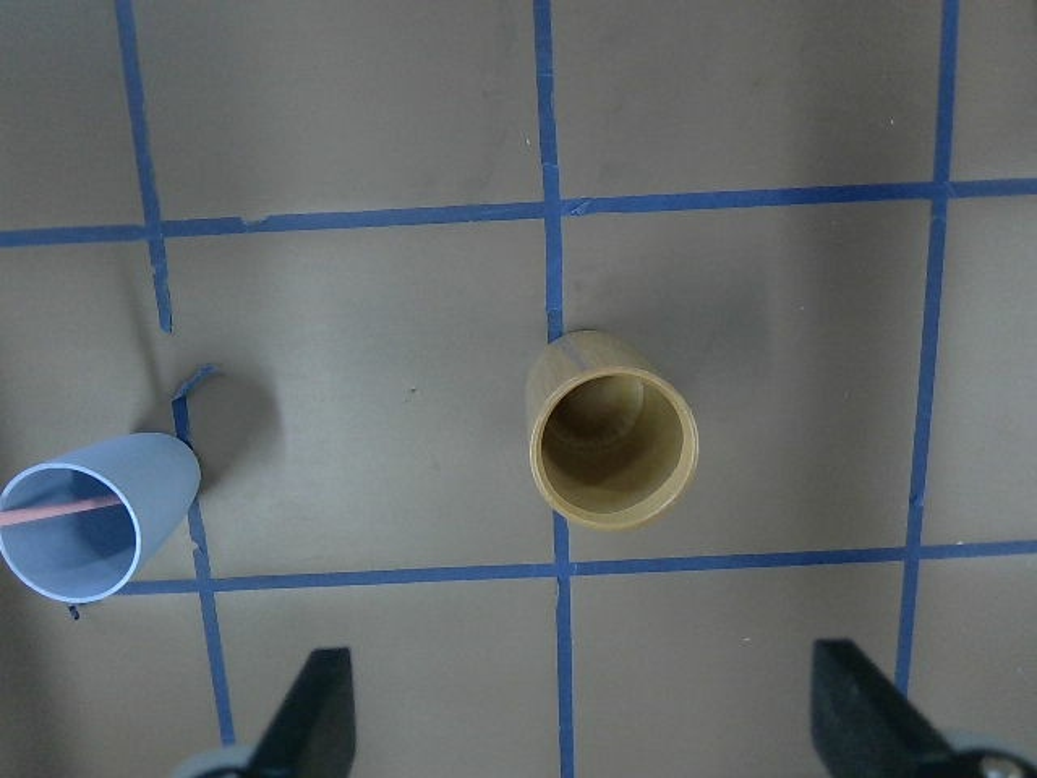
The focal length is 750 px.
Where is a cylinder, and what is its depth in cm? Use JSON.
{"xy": [613, 436], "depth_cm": 48.3}
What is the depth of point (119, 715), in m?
0.541
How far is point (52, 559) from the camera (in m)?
0.428
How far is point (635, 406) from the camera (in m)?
0.479
